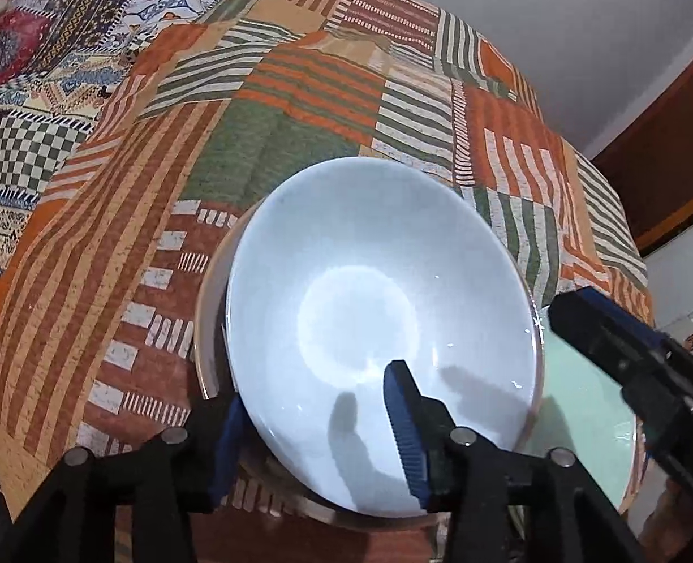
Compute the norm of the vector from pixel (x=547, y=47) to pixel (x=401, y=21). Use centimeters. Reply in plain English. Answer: Between pixel (x=547, y=47) and pixel (x=401, y=21), the distance is 136.8 centimetres.
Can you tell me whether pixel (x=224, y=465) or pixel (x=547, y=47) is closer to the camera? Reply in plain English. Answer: Depth-wise, of pixel (x=224, y=465) and pixel (x=547, y=47), the nearer is pixel (x=224, y=465).
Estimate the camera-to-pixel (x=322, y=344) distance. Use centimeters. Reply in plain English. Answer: The distance from the camera to pixel (x=322, y=344) is 14.1 centimetres.
